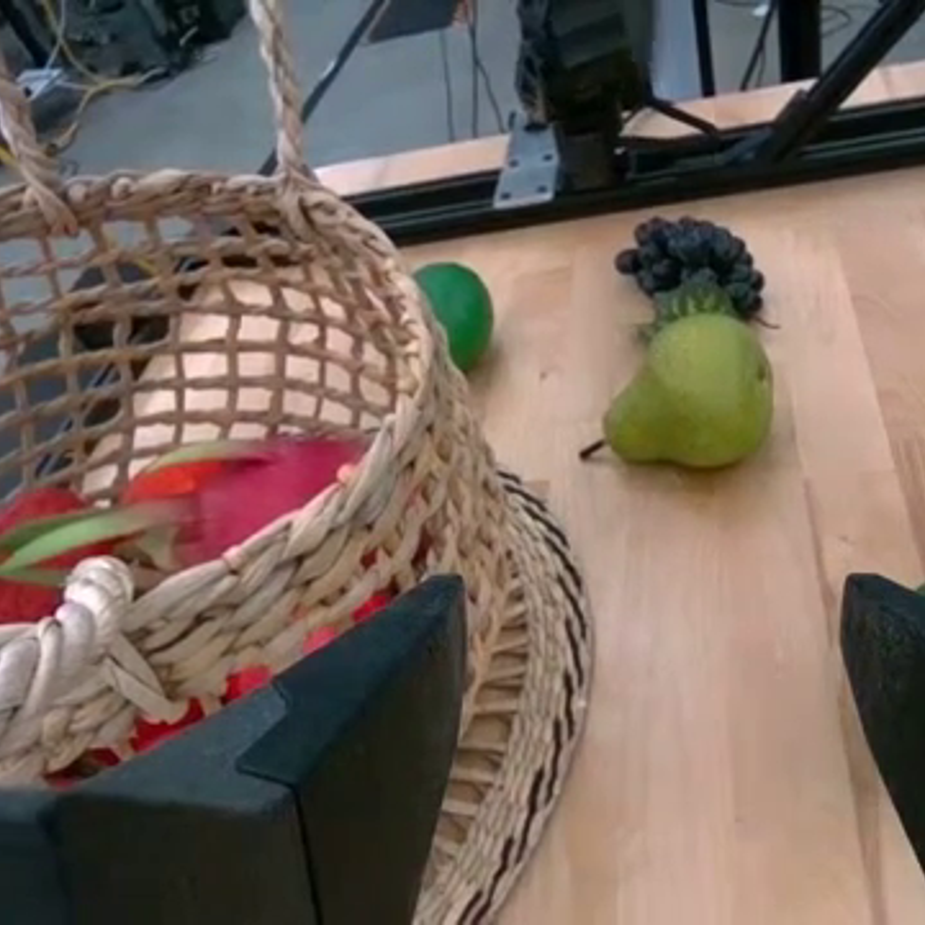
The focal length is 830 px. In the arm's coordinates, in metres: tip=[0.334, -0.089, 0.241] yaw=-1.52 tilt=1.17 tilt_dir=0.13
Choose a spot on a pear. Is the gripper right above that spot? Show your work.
Pear: at (697, 399)
Spot straight below the gripper: below the picture
Offset right in the picture ≈ 0.016 m
Offset up in the picture ≈ 0.261 m
Picture right, in the arm's axes = (cos(yaw), sin(yaw)) = (cos(-1.52), sin(-1.52)) = (0.051, -0.999)
Picture up, in the arm's axes = (-sin(yaw), cos(yaw)) = (0.999, 0.051)
Move = offset right × picture right + offset up × picture up = 0.016 × (0.051, -0.999) + 0.261 × (0.999, 0.051) = (0.262, -0.003) m
New position = tip + move = (0.334, -0.089) + (0.262, -0.003) = (0.596, -0.092) m
Distance to move = √(0.262² + (-0.003)²) = 0.262 m
Lined up (within 0.02 m)? 0.262 ≥ 0.02, so no
